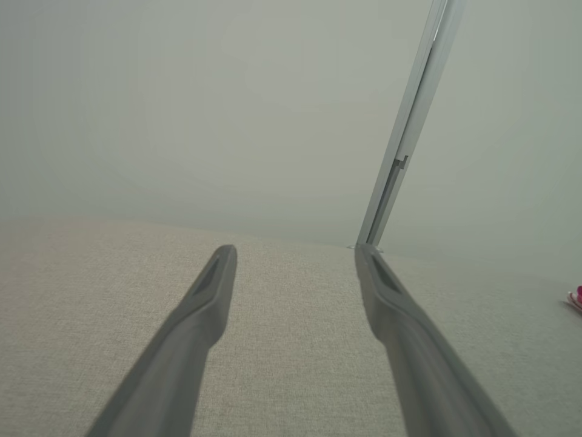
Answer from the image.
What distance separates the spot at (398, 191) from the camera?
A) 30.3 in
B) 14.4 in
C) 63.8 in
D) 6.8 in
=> A
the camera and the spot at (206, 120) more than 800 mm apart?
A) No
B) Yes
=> A
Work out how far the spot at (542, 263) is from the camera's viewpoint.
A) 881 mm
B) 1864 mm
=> A
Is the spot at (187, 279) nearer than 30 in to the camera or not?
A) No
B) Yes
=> B
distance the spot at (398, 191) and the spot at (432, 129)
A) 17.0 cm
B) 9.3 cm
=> A
